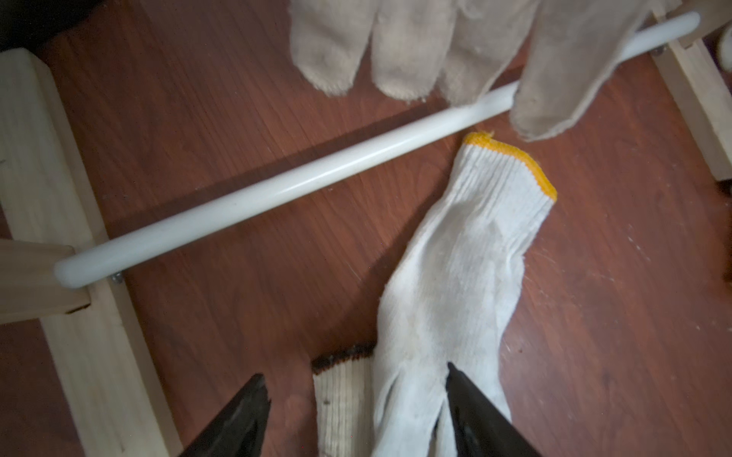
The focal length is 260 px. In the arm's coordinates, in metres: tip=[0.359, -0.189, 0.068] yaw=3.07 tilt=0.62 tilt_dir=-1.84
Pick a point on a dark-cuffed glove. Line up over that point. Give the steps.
Dark-cuffed glove: pixel (341, 396)
Spot straight below the gripper: (349, 349)
Offset right in the image ≈ -0.006 m
Offset up in the image ≈ -0.019 m
Image right, in the arm's axes = (cos(yaw), sin(yaw)) = (cos(3.07), sin(3.07)) = (-0.997, 0.072)
Image up, in the arm's axes = (-sin(yaw), cos(yaw)) = (-0.072, -0.997)
Move = offset right × image right + offset up × image up = -0.006 × (-0.997, 0.072) + (-0.019) × (-0.072, -0.997) = (0.007, 0.019) m
New position = tip + move = (0.359, -0.189) + (0.007, 0.019) = (0.366, -0.170) m
Length of the move = √(0.007² + 0.019²) = 0.02025 m
Lined up already (within 0.02 m)? 0.02025 ≥ 0.02, so no
